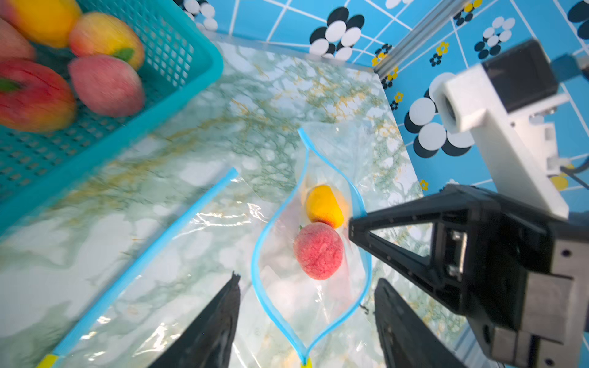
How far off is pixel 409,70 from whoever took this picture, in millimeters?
643 mm
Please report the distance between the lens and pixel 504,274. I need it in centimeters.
10.4 cm
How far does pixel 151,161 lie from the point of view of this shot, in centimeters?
28.2 cm
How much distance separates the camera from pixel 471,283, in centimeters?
11.5 cm
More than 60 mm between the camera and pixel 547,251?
yes
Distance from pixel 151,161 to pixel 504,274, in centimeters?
36.3 cm
